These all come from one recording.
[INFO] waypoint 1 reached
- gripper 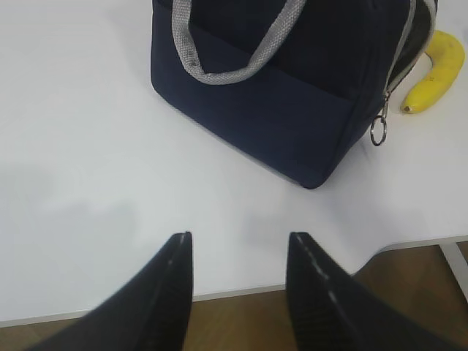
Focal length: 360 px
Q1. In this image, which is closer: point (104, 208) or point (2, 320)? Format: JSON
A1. {"estimate": "point (2, 320)"}

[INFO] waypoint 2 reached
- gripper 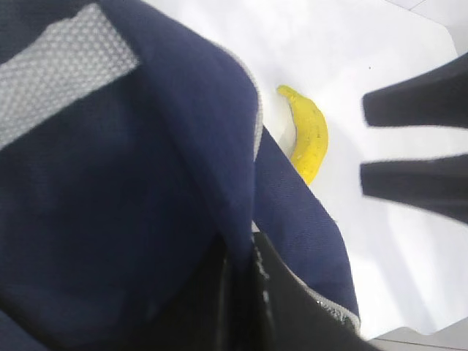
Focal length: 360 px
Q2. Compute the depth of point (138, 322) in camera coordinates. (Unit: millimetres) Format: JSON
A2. {"estimate_mm": 140}

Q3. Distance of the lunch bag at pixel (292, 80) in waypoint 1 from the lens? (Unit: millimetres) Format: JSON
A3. {"estimate_mm": 272}

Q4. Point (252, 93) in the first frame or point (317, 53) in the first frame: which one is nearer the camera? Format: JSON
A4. {"estimate": "point (317, 53) in the first frame"}

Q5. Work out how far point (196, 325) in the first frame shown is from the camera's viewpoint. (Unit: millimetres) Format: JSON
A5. {"estimate_mm": 264}

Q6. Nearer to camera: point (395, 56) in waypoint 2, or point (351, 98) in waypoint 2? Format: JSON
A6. {"estimate": "point (351, 98) in waypoint 2"}

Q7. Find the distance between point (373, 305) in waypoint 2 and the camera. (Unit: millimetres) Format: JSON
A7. {"estimate_mm": 440}

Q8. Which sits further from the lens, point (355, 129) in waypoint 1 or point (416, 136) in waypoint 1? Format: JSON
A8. {"estimate": "point (416, 136) in waypoint 1"}

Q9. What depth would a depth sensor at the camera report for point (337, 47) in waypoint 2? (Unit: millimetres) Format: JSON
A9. {"estimate_mm": 542}

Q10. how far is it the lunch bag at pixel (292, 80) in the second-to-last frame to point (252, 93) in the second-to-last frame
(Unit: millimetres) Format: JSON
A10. {"estimate_mm": 41}

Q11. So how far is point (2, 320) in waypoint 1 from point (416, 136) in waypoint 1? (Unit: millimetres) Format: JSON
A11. {"estimate_mm": 412}

